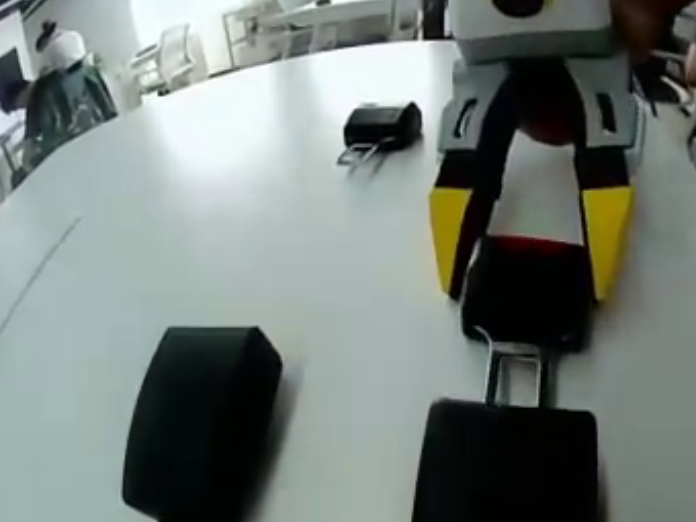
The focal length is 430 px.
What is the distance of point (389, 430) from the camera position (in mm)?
144

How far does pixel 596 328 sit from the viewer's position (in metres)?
0.156

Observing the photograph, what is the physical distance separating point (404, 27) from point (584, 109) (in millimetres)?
2894

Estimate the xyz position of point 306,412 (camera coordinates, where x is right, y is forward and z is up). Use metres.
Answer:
(-0.018, 0.159, -0.056)

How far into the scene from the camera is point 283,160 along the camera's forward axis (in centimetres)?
33.8

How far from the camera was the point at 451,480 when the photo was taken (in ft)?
0.302

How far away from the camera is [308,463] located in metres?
0.143

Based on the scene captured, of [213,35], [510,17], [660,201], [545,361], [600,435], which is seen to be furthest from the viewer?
[213,35]

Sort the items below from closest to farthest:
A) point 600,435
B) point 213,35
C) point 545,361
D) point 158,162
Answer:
point 600,435
point 545,361
point 158,162
point 213,35

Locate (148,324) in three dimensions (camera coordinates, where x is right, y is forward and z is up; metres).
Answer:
(-0.116, 0.228, -0.028)

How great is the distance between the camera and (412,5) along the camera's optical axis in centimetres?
157.9

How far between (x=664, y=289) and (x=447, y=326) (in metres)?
0.106

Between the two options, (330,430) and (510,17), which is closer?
(330,430)

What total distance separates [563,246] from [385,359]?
8.5 centimetres

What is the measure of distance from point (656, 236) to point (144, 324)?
0.945ft

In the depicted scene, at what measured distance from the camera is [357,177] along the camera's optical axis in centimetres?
28.8

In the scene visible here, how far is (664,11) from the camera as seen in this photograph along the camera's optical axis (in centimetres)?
17.2

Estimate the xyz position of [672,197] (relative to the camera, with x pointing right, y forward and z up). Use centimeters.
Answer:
(19.9, 21.9, 5.2)

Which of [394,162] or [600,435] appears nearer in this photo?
[600,435]

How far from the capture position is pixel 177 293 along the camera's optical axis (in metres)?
0.240

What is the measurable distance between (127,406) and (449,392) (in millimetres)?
154

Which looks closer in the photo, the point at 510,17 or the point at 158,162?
the point at 510,17
